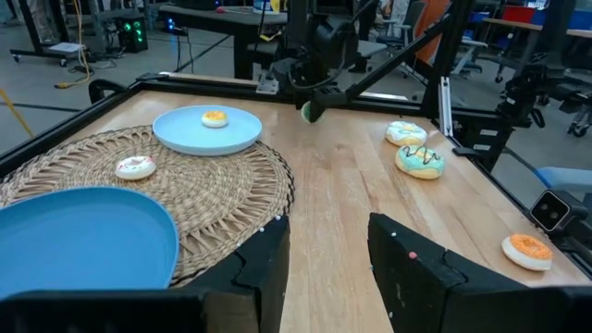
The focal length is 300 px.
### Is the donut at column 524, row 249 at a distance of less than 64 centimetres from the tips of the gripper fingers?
yep

